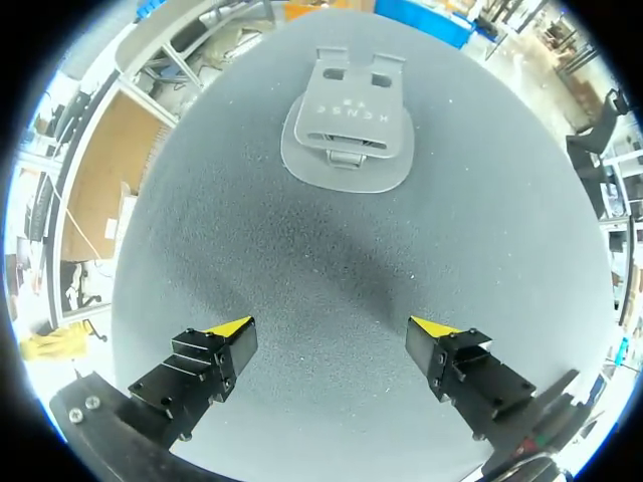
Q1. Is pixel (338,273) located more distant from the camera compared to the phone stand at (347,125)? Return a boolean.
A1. true

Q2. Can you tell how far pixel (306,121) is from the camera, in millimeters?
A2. 100 mm

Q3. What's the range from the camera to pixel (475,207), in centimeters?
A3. 12.2 cm

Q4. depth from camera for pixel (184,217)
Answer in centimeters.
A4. 12.3 cm

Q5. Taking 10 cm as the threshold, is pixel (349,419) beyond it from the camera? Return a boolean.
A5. true

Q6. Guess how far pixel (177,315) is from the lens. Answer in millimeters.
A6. 122 mm

